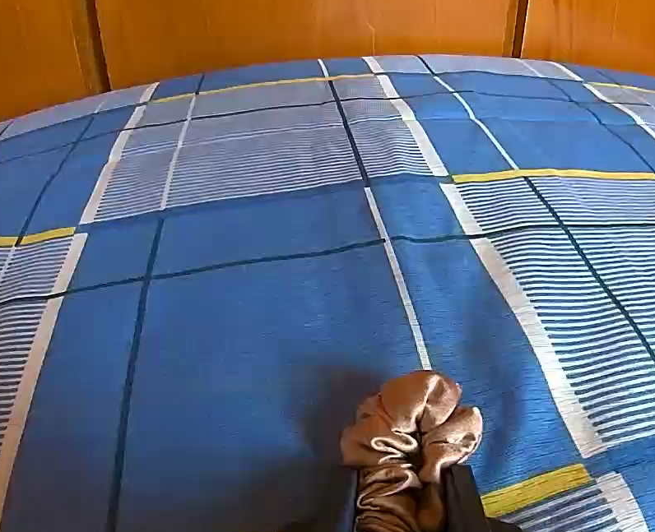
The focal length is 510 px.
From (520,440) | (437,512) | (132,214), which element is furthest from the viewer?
(132,214)

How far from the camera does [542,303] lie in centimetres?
16.5

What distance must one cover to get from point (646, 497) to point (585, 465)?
0.064 ft

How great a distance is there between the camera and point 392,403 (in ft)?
0.397

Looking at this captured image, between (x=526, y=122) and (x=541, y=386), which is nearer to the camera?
(x=541, y=386)

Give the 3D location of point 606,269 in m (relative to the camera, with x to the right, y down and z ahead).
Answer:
(0.110, -0.002, 0.180)

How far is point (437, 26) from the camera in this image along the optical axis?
0.420 m

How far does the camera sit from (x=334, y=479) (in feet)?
0.341

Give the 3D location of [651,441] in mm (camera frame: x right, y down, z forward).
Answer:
(92, 48, 116)

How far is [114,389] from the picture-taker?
0.147 m

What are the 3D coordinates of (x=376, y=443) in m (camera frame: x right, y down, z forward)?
(0.011, 0.042, 0.114)

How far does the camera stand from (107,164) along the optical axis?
0.883ft

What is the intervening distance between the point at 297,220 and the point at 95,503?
0.135 metres

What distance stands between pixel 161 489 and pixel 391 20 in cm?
41.7

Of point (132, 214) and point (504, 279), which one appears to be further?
point (132, 214)

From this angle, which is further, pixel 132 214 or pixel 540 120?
pixel 540 120

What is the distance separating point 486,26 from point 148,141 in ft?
1.053

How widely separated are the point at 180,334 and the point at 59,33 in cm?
36.6

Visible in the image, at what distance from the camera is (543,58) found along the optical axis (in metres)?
0.443

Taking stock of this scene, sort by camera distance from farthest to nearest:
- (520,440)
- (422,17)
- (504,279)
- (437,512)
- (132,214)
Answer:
(422,17), (132,214), (504,279), (520,440), (437,512)

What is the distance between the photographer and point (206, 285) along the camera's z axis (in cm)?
18.2

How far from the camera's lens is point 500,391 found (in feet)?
0.448

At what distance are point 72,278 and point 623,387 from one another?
209 mm
